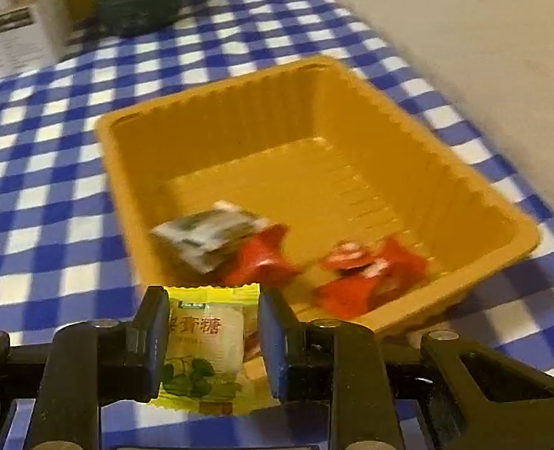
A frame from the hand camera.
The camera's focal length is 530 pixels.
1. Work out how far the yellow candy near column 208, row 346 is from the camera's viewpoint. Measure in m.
0.133m
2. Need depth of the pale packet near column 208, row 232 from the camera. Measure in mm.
314mm
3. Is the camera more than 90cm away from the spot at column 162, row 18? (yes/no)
No
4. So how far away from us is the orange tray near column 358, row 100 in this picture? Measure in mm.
405mm
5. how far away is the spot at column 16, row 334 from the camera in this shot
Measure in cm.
32.4cm
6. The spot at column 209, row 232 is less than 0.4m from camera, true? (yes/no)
Yes
